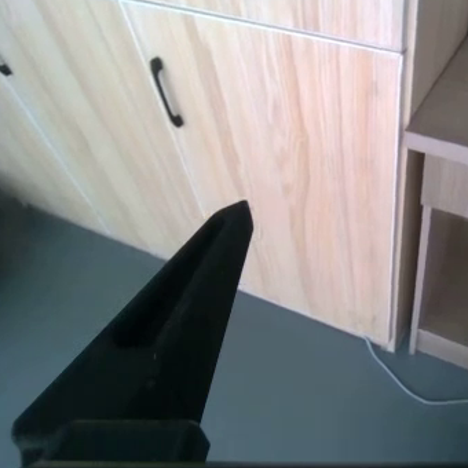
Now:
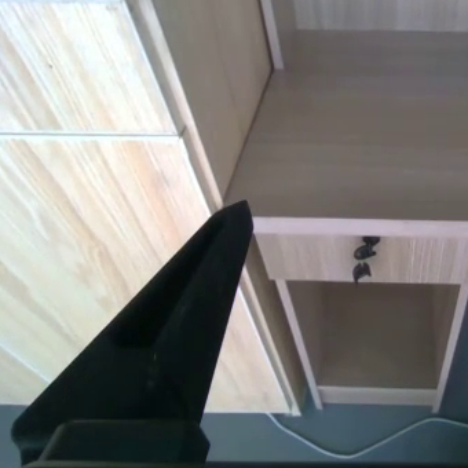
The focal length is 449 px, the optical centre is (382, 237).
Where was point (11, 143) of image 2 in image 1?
[280, 37]
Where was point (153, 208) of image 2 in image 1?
[357, 113]
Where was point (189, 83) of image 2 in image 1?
[421, 14]
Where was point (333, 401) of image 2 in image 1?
[426, 350]
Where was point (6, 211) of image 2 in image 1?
[253, 91]
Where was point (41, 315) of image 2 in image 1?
[237, 188]
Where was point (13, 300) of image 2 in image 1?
[224, 169]
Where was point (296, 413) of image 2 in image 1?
[391, 349]
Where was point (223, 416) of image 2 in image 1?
[328, 329]
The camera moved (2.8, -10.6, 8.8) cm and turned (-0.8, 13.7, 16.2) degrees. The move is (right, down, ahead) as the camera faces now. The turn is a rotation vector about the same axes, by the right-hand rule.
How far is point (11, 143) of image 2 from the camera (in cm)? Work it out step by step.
Same point in image 1: (280, 37)
Lens distortion: too large to triangulate
Depth by eye ≈ 41.3 cm
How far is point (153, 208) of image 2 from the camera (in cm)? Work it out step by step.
Same point in image 1: (357, 113)
Lens distortion: small
Corrected for the turn = (357, 113) rotated by (0.8, -13.7, -16.2) degrees = (209, 128)
Parallax in y = 128 − 208 = -80 px
Pixels from centre = 128 − 237 = -109 px
Depth = (focal length × move down − pixels from centre × move ahead) ÷ parallax = (449 × (-10.6) − (-109) × 8.8) ÷ (-80) = (-4759.4 − (-959.2)) ÷ (-80) = -3800.2 ÷ (-80) = 47.5 cm
